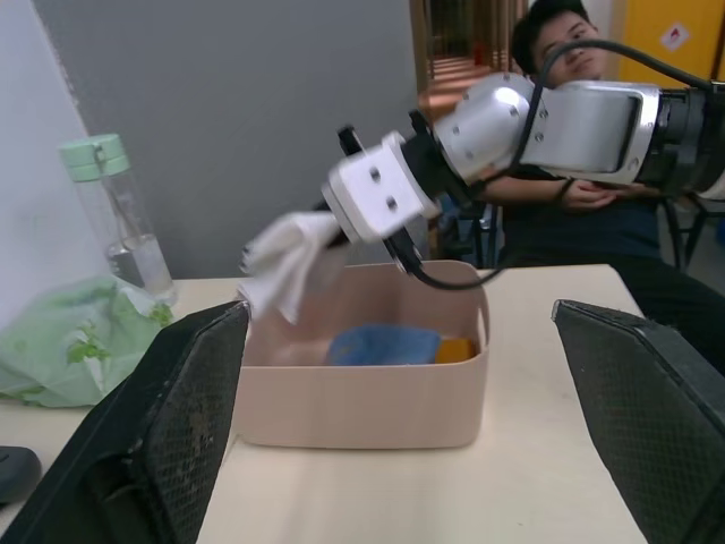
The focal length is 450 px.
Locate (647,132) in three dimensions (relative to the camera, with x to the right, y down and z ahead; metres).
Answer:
(0.165, -0.080, 0.254)

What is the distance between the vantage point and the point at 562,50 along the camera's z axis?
26.8cm

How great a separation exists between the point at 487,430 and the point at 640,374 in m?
0.326

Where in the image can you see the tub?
(363, 397)

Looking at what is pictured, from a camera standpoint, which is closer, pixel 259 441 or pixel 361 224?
pixel 361 224

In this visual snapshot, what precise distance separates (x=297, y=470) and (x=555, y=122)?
12.71 inches

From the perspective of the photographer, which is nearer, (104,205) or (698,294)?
(104,205)

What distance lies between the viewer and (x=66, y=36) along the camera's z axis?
0.678 m

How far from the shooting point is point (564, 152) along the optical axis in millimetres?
272

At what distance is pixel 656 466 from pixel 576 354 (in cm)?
2.6

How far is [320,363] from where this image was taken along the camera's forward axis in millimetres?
491

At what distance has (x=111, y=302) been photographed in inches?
21.23

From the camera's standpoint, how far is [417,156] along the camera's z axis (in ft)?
0.936

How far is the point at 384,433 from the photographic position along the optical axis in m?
0.346

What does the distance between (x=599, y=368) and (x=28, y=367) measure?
56.8 cm

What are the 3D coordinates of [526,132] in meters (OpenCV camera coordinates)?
(0.102, -0.086, 0.275)

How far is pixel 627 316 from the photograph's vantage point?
81 millimetres

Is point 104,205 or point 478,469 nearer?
point 478,469
